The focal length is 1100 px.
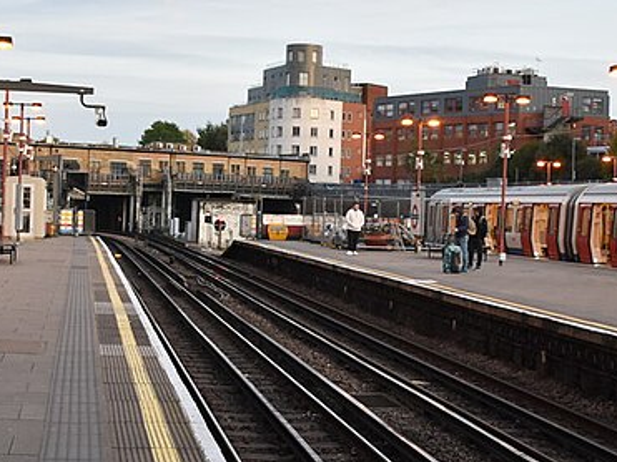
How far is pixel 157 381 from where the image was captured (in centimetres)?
1232

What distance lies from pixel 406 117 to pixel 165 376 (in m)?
40.6

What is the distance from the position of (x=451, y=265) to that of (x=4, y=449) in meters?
23.1

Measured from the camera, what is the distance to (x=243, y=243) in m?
54.8

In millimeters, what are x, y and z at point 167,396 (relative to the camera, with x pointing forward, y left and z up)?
(11393, 1470, -1716)

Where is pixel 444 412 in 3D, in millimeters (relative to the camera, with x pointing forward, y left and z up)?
(14039, -1729, -2311)

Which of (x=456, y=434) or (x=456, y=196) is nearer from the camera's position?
(x=456, y=434)

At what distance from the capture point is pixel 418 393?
1550cm

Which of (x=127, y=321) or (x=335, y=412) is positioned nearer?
(x=335, y=412)

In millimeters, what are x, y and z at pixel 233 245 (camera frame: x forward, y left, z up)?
(58585, 4015, -750)

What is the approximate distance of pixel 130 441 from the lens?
9.18 meters

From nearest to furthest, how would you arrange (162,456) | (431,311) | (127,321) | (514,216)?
(162,456) → (127,321) → (431,311) → (514,216)

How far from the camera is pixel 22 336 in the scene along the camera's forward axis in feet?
50.6

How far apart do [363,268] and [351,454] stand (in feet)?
68.1

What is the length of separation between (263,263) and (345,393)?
109ft

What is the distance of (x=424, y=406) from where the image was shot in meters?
14.8

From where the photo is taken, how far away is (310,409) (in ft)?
47.1

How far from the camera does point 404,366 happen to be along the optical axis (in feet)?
64.3

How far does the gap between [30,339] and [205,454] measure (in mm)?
7003

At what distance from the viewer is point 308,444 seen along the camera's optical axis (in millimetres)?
11821

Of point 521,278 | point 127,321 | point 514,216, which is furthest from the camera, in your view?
point 514,216

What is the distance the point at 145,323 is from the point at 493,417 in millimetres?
6396

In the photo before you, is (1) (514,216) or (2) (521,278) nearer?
(2) (521,278)
